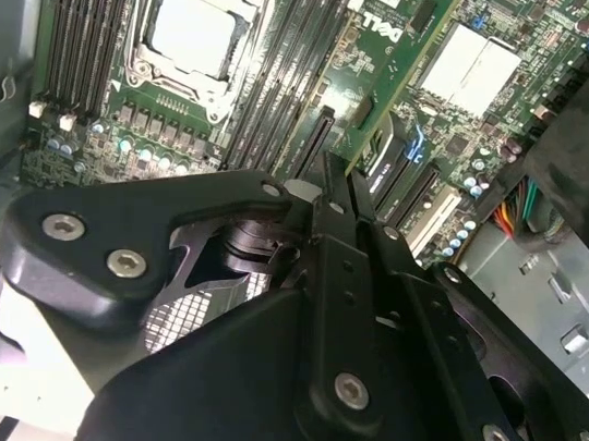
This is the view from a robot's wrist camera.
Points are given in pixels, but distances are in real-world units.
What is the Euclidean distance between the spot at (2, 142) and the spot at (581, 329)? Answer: approximately 14.1 in
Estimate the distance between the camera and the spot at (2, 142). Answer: approximately 11.2 in
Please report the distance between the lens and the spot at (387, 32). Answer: approximately 9.8 in
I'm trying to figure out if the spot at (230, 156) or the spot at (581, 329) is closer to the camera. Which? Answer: the spot at (581, 329)
